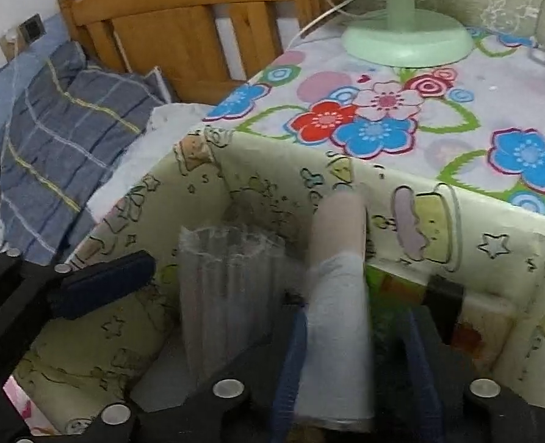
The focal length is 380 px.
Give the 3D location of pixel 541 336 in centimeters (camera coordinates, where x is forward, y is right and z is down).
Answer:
(9.8, 8.8, 4.0)

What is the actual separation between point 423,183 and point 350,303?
0.057 m

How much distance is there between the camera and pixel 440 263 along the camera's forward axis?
155mm

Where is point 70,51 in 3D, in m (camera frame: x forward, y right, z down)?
(0.984, -0.671, -0.521)

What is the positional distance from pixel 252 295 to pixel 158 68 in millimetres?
905

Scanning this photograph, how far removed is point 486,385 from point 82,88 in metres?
1.060

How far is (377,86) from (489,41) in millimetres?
207

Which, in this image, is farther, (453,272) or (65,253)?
(65,253)

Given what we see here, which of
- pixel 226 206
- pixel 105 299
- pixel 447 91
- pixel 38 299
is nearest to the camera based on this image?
pixel 38 299

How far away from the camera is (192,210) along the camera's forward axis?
0.676ft

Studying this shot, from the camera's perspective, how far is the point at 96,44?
992 mm

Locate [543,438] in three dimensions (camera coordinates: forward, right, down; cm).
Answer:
(5.3, 5.3, 4.6)

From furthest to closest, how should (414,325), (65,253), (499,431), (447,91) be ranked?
1. (65,253)
2. (447,91)
3. (414,325)
4. (499,431)

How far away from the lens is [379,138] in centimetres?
31.1

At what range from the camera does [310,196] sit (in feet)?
0.576

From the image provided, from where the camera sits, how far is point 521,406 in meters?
0.059

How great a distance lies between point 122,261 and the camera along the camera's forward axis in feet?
0.523

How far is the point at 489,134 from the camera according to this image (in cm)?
28.6

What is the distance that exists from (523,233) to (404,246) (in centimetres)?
5.6

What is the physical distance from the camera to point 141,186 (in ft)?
0.585

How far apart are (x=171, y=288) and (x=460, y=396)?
0.554ft

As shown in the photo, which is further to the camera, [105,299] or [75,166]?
[75,166]

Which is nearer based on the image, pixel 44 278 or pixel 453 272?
pixel 44 278
